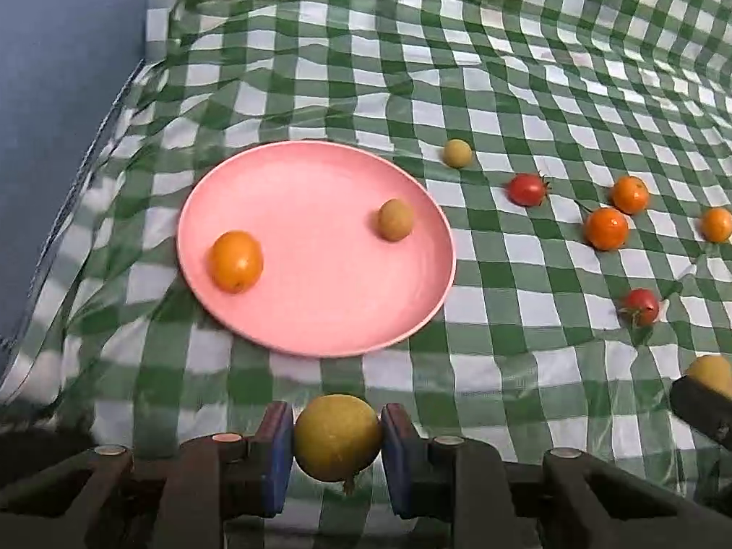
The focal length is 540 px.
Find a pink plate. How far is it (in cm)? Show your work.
Location: (335, 288)
Edge pixels: (177, 249), (454, 249)
Apparent span = 454 - 177 = 277 px
True span ≈ 20.2 cm
Depth = focal length * true span / apparent span = 540 * 20.2 / 277 = 39.4 cm
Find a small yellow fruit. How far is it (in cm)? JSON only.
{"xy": [712, 370], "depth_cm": 19.4}
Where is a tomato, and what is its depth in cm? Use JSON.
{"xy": [527, 187], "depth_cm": 46.4}
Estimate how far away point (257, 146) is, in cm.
46.1
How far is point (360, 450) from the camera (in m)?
0.130
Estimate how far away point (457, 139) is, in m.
0.492
